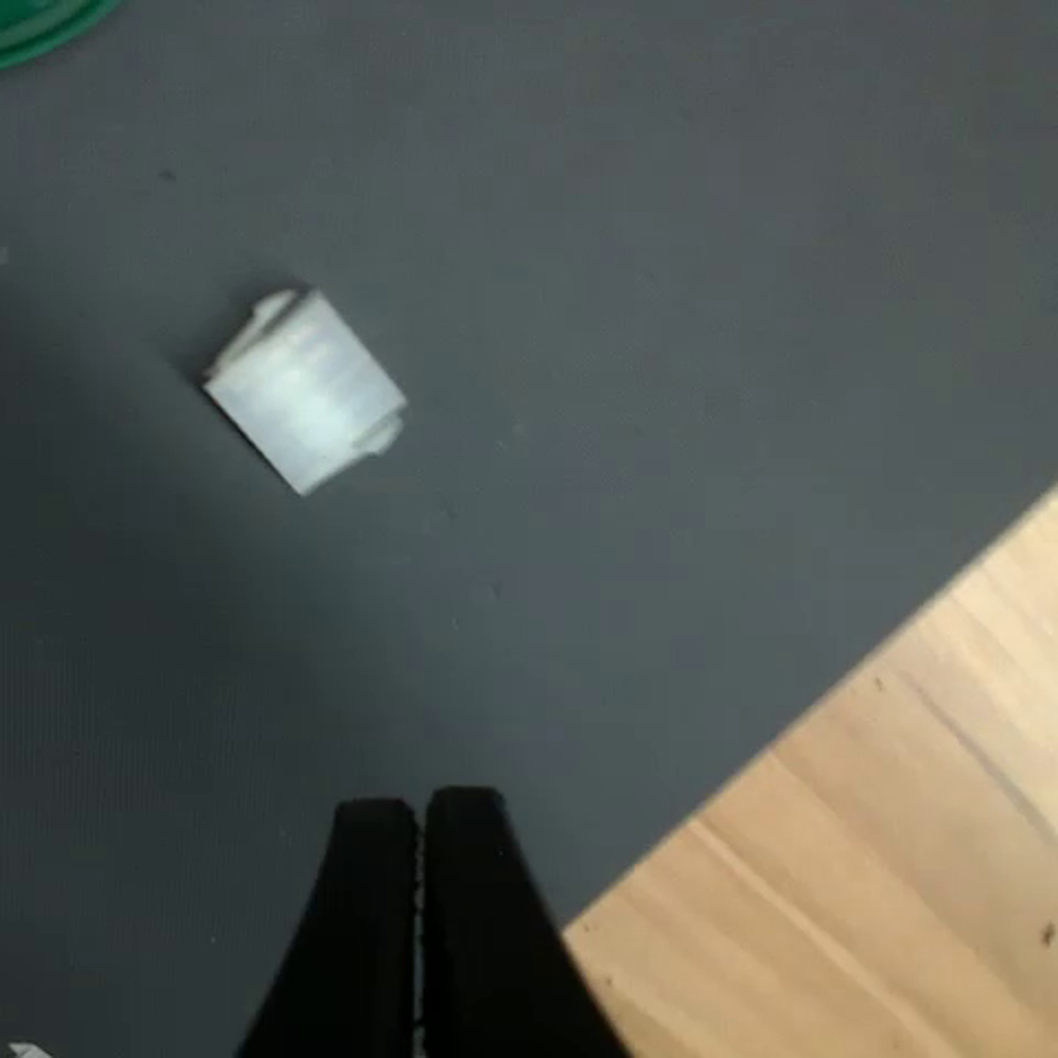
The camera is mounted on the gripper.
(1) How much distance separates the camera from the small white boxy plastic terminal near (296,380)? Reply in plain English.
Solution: Approximately 22.8 cm.
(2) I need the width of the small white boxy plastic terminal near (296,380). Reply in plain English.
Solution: Close to 3.0 cm.
